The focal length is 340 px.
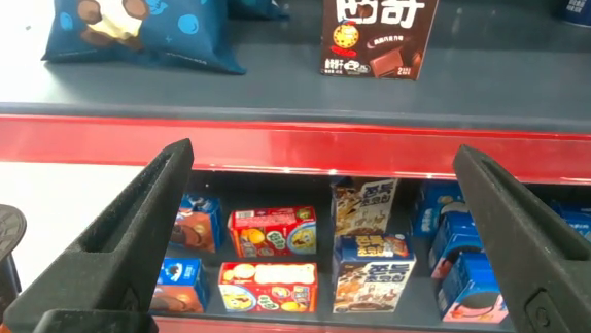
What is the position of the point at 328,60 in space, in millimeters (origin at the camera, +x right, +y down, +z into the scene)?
(31, -97, 311)

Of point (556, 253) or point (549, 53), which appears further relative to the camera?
point (549, 53)

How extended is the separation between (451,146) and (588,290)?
0.218 m

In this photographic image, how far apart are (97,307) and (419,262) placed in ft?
2.128

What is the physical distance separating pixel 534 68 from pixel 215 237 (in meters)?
0.551

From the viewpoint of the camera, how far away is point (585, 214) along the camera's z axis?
0.536 m

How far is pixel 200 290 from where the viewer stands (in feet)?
1.766

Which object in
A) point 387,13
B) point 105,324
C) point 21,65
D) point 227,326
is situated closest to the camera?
point 105,324

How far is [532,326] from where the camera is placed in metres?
0.080

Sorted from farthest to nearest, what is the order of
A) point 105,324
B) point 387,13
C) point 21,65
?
point 21,65 → point 387,13 → point 105,324

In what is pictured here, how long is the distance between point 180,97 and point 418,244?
21.63 inches

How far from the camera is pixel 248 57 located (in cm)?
35.2

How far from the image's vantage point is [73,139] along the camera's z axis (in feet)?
0.979

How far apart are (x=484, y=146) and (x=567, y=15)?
284mm

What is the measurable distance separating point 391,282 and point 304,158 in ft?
1.063

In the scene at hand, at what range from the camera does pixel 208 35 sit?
298 mm

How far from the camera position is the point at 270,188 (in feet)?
2.357

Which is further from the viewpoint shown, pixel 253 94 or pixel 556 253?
pixel 253 94

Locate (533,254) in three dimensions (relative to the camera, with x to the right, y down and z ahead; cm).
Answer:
(5.8, 2.1, 8.0)

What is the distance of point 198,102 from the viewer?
0.949ft

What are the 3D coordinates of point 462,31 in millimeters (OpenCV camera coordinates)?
(199, -160, 400)

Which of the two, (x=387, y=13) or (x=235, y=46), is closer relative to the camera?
(x=387, y=13)

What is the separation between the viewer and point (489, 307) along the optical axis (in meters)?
0.526
